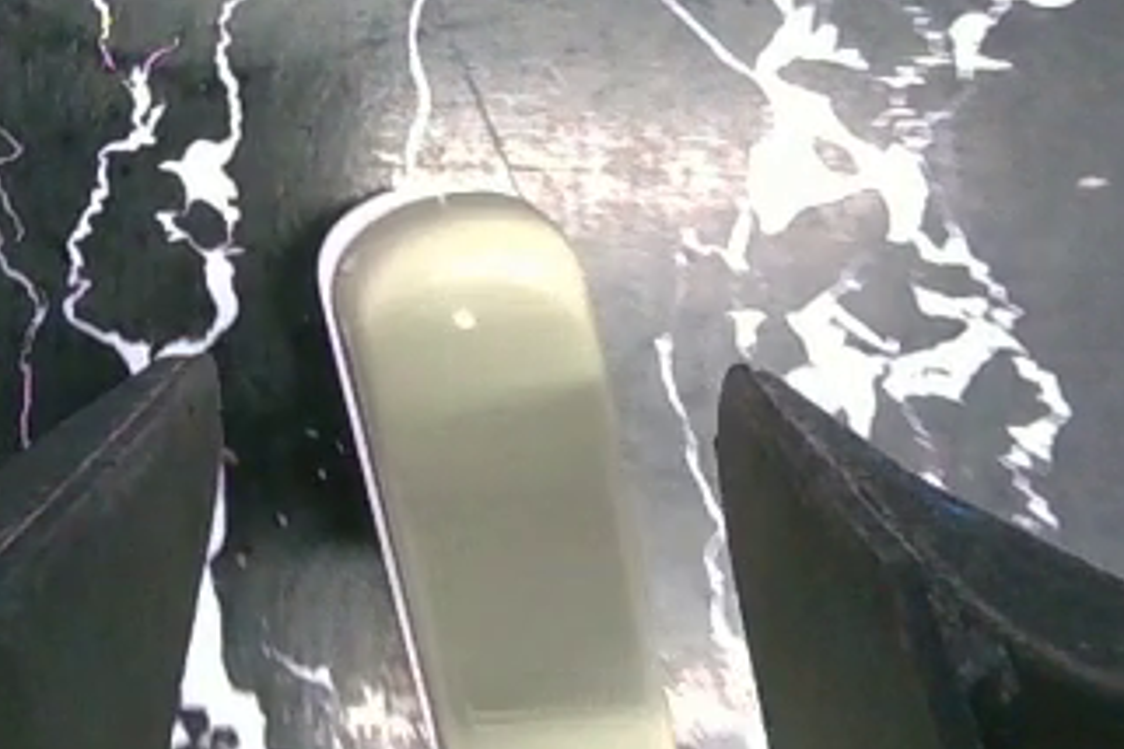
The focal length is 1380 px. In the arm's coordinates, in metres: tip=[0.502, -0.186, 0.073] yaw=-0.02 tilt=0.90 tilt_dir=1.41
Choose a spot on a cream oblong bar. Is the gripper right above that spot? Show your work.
Cream oblong bar: at (456, 306)
Where the gripper would land: (463, 397)
Offset right in the image ≈ 0.000 m
Offset up in the image ≈ 0.010 m
Image right, in the arm's axes = (cos(yaw), sin(yaw)) = (cos(-0.02), sin(-0.02)) = (1.000, -0.020)
Image up, in the arm's axes = (-sin(yaw), cos(yaw)) = (0.020, 1.000)
Move = offset right × image right + offset up × image up = 0.000 × (1.000, -0.020) + 0.010 × (0.020, 1.000) = (0.000, 0.010) m
Target = tip + move = (0.502, -0.186) + (0.000, 0.010) = (0.502, -0.176) m
Distance to move = √(0.000² + 0.010²) = 0.010 m
Lined up (within 0.02 m)? 0.010 < 0.02, so yes
